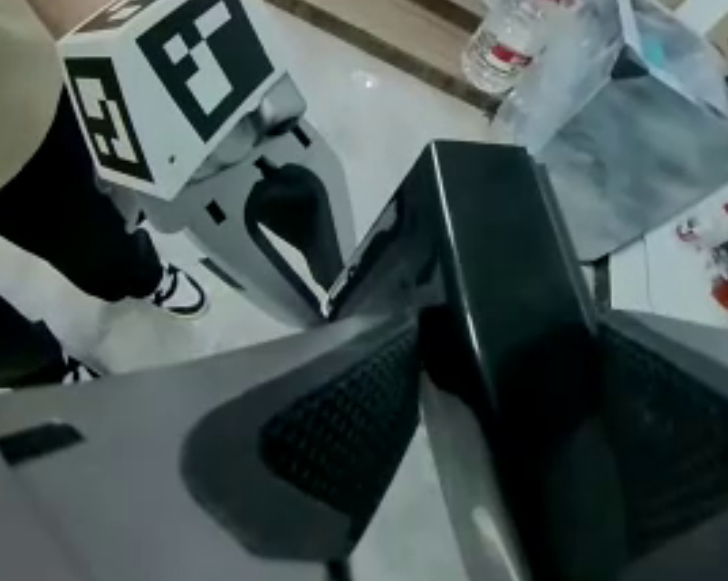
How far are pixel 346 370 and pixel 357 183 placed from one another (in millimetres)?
1287

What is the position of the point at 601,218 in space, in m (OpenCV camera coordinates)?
(0.727, -0.184, 1.139)

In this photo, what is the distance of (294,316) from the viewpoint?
255mm

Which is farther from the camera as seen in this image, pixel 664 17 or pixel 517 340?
pixel 664 17

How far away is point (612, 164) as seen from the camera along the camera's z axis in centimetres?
90.7

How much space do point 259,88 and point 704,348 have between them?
0.198 metres

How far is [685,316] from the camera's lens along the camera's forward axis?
1021mm

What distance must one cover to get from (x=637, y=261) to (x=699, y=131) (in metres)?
0.587

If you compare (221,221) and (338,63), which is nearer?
(221,221)

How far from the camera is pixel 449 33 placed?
1478mm

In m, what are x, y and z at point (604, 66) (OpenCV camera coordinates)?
(0.522, -0.474, 0.706)

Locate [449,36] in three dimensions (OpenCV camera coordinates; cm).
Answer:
(31.1, -104.3, 147.8)

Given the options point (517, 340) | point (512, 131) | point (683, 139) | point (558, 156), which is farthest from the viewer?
point (512, 131)

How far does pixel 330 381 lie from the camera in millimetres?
94

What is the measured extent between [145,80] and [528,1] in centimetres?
140.5

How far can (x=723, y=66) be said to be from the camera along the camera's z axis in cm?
78.6

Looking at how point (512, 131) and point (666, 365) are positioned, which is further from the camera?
point (512, 131)

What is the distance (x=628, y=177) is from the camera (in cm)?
93.1

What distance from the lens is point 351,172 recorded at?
133.9 centimetres

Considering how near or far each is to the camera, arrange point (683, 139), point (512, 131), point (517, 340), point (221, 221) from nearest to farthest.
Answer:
1. point (517, 340)
2. point (221, 221)
3. point (683, 139)
4. point (512, 131)

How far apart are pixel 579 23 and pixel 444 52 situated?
2.164 feet

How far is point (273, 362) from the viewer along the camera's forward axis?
99mm

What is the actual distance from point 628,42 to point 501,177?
2.872 feet
